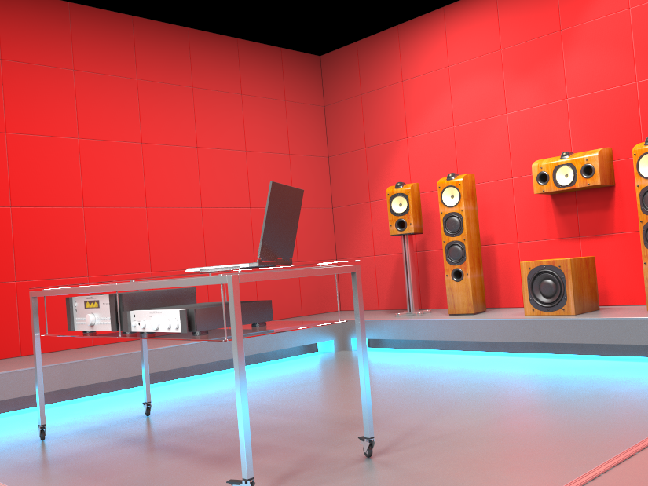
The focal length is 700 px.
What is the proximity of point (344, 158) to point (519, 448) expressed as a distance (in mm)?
4548

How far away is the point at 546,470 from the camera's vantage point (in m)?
2.11

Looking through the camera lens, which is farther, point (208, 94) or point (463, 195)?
point (208, 94)

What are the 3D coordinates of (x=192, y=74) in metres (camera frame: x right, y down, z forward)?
(-1.08, -1.39, 5.80)

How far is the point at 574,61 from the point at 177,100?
10.1ft

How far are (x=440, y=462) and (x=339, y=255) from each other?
4.48 metres

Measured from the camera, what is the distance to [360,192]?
21.3ft

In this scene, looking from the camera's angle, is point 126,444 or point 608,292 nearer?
point 126,444

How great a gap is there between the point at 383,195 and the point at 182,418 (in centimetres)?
338

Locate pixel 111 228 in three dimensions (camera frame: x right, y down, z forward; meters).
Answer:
(-1.57, -0.10, 5.19)

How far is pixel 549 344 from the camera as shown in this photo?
4.50m

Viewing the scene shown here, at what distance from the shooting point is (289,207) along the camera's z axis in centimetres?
251

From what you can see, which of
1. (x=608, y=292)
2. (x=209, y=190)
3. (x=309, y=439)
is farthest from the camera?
(x=209, y=190)

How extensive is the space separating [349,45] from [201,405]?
403cm

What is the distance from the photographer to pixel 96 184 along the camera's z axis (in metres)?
5.14

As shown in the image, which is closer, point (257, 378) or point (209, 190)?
point (257, 378)

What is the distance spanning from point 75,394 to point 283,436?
1.99m

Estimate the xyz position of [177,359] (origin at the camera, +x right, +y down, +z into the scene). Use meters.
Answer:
(-0.96, 0.76, 4.57)

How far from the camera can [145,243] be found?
537cm

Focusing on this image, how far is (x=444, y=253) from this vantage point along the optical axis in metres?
5.12

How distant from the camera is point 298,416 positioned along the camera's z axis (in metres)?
3.22

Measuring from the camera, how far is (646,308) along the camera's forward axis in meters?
4.43

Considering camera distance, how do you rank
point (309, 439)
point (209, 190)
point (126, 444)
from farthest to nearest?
1. point (209, 190)
2. point (126, 444)
3. point (309, 439)
